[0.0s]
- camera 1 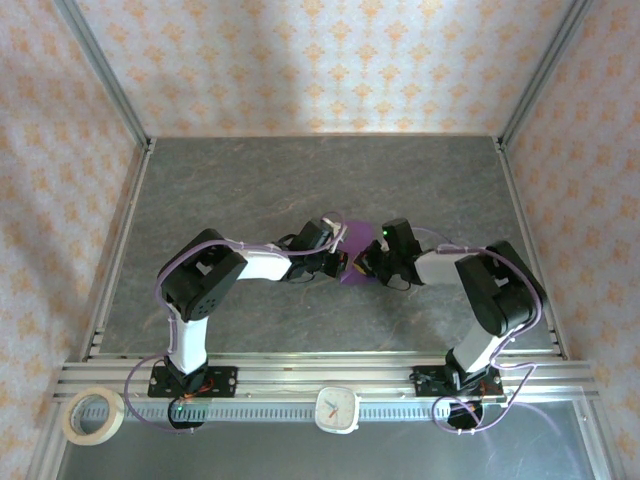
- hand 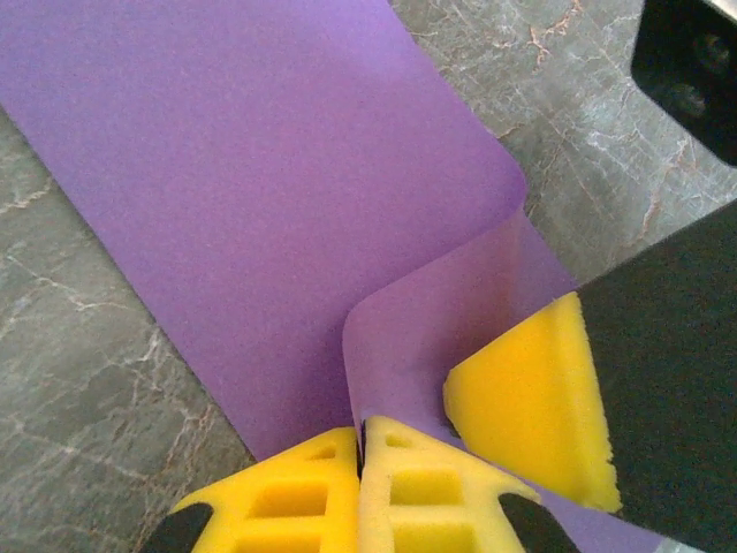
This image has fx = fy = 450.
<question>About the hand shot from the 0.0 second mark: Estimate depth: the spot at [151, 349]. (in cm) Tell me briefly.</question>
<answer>Maybe 8.4cm.</answer>
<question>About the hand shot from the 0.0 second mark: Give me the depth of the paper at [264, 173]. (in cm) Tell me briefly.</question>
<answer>It's roughly 10.0cm from the lens.</answer>
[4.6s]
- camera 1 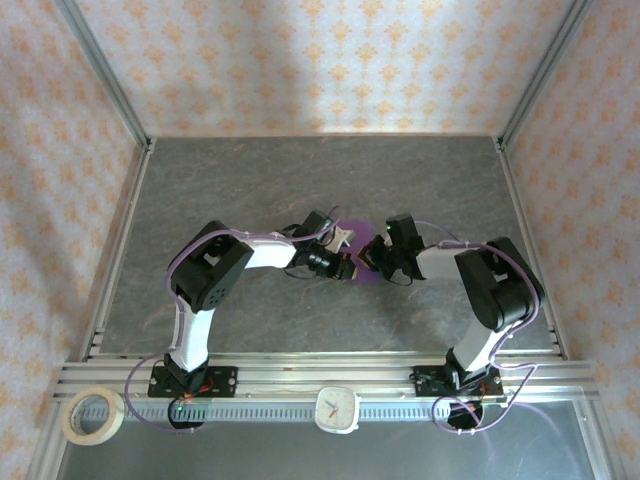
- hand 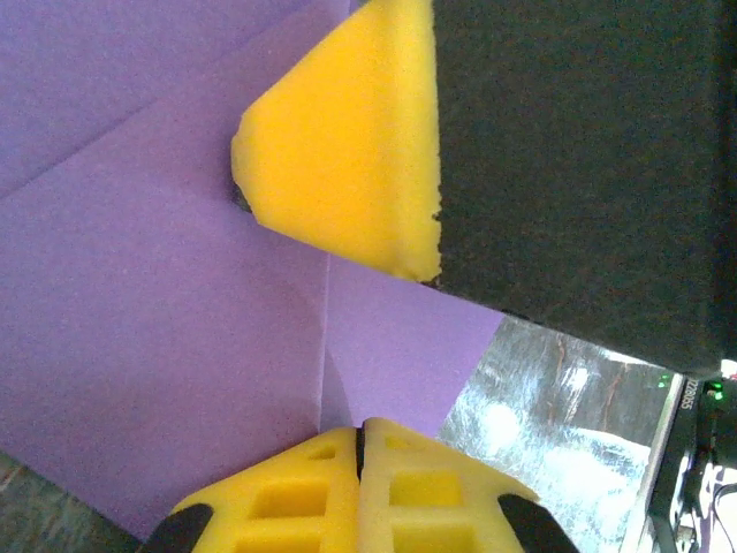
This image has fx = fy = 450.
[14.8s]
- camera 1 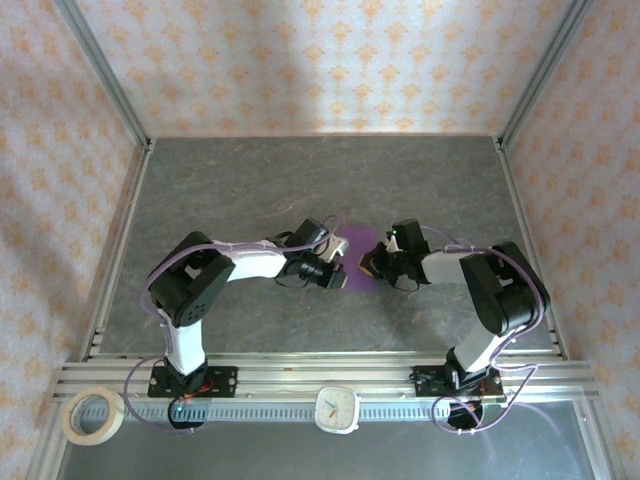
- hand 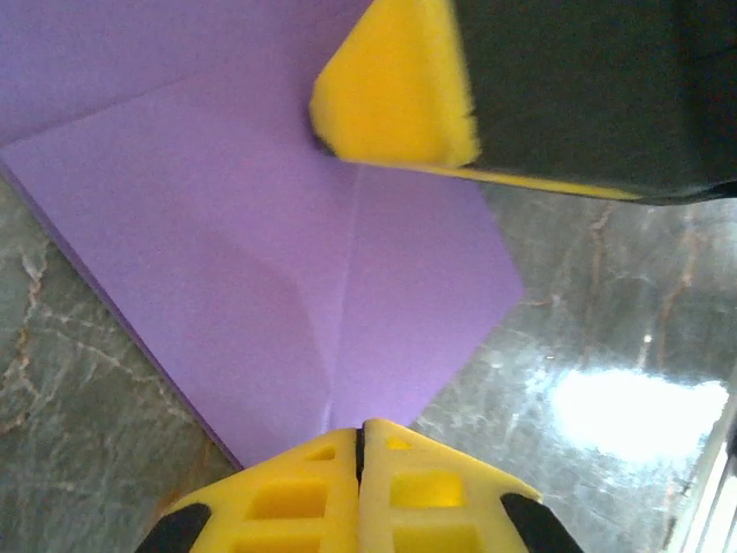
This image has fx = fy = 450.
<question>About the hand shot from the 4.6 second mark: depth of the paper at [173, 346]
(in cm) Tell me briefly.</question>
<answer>About 7.1cm from the camera.</answer>
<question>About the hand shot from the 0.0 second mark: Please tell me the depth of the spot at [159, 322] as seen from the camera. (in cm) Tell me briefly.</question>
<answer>The camera is 8.6cm from the spot at [159, 322].</answer>
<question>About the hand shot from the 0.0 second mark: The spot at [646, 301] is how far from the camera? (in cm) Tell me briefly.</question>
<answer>Roughly 7.0cm from the viewpoint.</answer>
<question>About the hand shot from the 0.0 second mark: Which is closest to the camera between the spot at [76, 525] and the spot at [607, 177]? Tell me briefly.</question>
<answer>The spot at [76, 525] is closest.</answer>
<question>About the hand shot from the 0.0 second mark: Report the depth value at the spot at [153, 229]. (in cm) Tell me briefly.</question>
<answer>About 8.9cm from the camera.</answer>
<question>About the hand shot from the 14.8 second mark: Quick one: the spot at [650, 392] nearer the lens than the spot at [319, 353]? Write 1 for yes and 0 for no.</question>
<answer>0</answer>
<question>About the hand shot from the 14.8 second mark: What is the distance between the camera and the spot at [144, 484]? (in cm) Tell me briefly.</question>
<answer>8.2cm from the camera.</answer>
